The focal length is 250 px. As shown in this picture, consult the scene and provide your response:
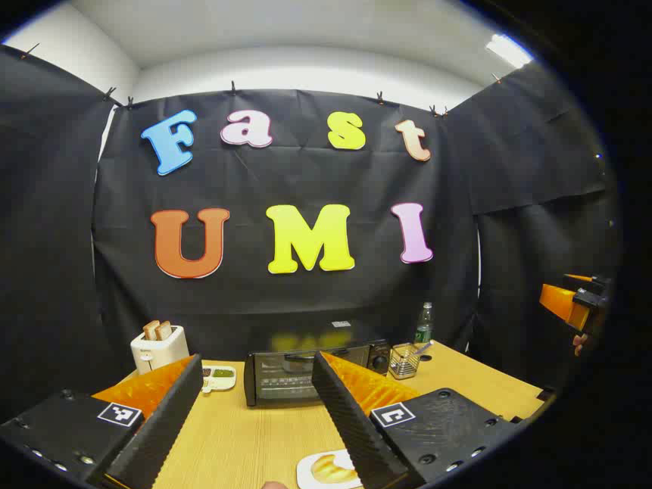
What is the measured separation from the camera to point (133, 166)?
0.69m

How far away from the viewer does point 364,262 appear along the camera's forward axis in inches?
37.26

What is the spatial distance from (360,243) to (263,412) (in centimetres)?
74.3

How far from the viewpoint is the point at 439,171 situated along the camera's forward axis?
40.79 inches

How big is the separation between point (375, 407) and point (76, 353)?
0.97 metres

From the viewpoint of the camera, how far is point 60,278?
399 mm

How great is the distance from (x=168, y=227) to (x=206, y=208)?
0.17 metres

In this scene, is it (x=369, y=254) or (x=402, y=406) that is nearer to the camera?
(x=402, y=406)

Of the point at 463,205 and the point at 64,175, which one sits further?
the point at 463,205

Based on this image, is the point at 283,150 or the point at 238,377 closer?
the point at 238,377

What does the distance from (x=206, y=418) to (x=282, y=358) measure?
9.66 inches

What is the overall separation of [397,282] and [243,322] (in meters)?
0.62

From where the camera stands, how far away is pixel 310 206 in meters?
0.93

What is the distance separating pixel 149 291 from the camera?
67.9 centimetres

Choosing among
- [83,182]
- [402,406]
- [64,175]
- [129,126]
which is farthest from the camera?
[129,126]

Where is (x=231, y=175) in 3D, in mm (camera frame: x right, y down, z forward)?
(-353, -308, 852)

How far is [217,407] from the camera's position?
40.0 centimetres

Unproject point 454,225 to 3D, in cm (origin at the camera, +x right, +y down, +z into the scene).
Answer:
(60.6, -10.3, 100.7)

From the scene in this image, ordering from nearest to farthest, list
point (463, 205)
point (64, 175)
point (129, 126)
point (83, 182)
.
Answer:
point (64, 175), point (83, 182), point (129, 126), point (463, 205)

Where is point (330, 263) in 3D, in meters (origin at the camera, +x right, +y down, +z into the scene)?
(0.019, 0.083, 0.928)

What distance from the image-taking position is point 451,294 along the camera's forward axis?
3.216ft

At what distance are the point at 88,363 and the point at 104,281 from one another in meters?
0.38

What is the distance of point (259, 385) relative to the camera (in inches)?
16.54
